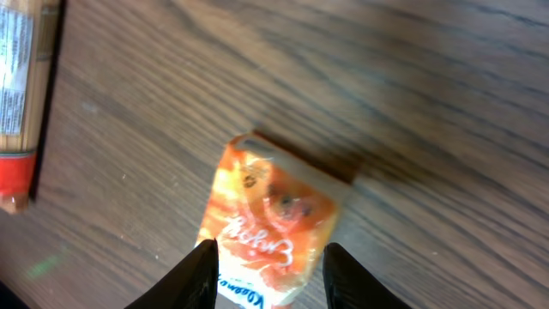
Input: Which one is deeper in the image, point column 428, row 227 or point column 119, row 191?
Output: Point column 119, row 191 sits farther back.
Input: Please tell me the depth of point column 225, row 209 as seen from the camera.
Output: 11.9 centimetres, roughly.
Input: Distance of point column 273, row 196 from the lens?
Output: Estimated at 11.1 centimetres.
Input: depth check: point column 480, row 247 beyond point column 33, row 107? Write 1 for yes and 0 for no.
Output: 0
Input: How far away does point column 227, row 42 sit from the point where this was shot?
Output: It's 12.5 centimetres away.
